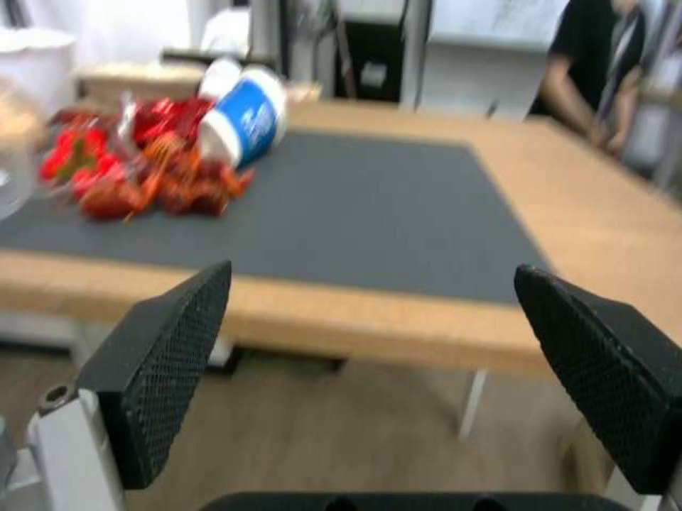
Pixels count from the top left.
Let me know the depth of the surface at <571, 92>. Measure in cm. Answer: About 159.2 centimetres.
Calculate the distance from the surface at <140, 129> to the surface at <173, 187>. Measure in cm. Answer: About 15.1 centimetres.
Roughly how far is the surface at <346, 198> from the surface at <305, 24> in the actual scene (cm)? Answer: Estimated: 166.7 centimetres.
How far into the scene is the surface at <140, 129>, counting from the camera (cm)? Answer: Close to 44.6 centimetres.
